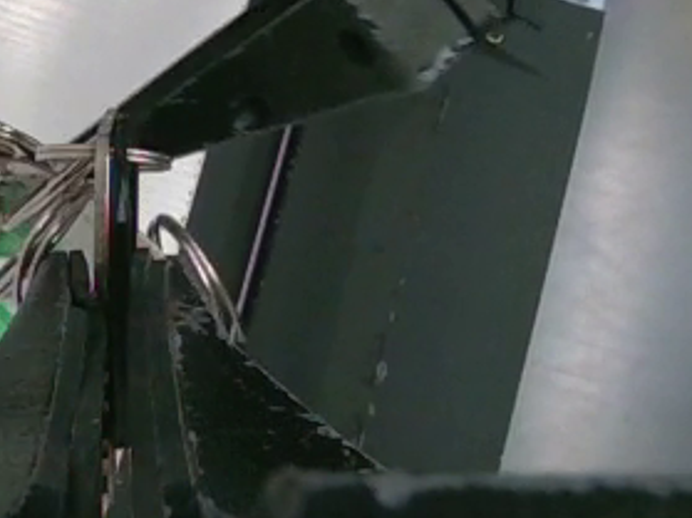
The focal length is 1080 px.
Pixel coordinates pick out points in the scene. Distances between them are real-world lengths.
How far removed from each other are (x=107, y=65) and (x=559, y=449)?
264 mm

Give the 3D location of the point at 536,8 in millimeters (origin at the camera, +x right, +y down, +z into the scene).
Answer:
(85, -115, 507)

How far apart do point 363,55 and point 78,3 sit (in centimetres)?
29.7

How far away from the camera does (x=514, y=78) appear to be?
50.5 centimetres

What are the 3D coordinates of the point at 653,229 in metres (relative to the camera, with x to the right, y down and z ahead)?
(0.139, -0.015, 0.535)

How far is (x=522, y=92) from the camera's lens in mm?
506

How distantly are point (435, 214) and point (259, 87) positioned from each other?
0.308 metres

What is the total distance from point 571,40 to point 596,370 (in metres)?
0.151

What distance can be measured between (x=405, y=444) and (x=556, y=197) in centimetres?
13.1

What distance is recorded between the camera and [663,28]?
53.6 cm

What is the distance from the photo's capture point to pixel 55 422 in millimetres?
85

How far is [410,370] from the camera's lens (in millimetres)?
488

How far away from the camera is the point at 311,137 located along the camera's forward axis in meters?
0.473

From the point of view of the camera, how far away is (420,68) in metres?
0.164

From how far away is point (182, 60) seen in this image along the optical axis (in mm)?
194

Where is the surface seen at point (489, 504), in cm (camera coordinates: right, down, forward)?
(0.4, 0.8, 3.6)

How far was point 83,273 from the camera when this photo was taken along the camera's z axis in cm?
12.5
